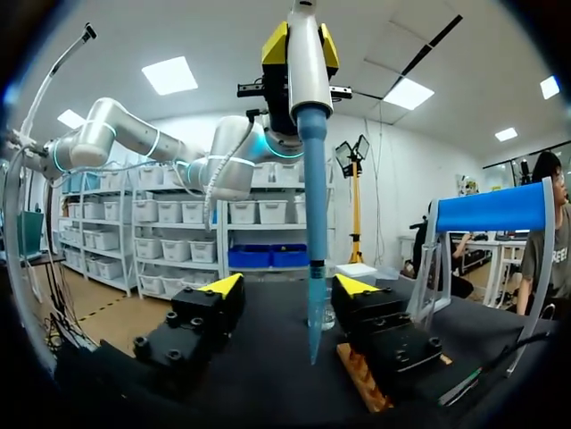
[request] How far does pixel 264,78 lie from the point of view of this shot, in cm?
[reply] 15 centimetres
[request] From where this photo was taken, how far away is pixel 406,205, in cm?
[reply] 264 centimetres
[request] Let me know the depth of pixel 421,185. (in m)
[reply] 2.71 metres
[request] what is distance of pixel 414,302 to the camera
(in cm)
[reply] 30 centimetres
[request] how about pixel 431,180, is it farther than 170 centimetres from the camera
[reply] yep
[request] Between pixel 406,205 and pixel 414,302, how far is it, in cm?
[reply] 287 centimetres
